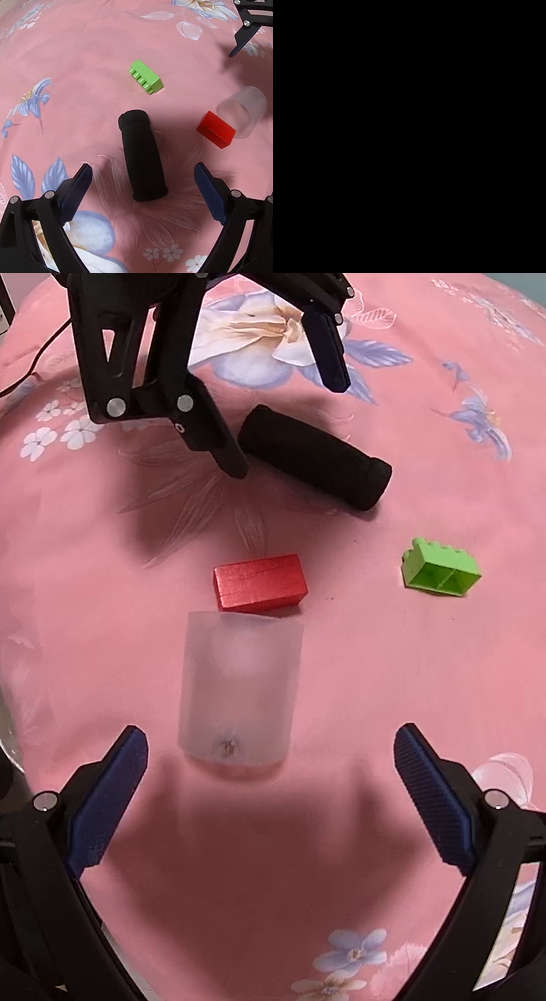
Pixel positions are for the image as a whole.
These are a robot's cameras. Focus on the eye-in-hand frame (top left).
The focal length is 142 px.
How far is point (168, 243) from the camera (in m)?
0.11
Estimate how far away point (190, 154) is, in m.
0.14
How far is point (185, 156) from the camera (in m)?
0.14
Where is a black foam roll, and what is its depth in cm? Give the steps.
Position in the image: (143, 156)
Edge pixels: (125, 159), (158, 151)
Apparent size = sqrt((158 - 125)^2 + (159 - 151)^2) = 34 px
Actual size: about 3.1 cm
Distance from the camera = focal length * actual size / apparent size = 142 * 3.1 / 34 = 12.9 cm
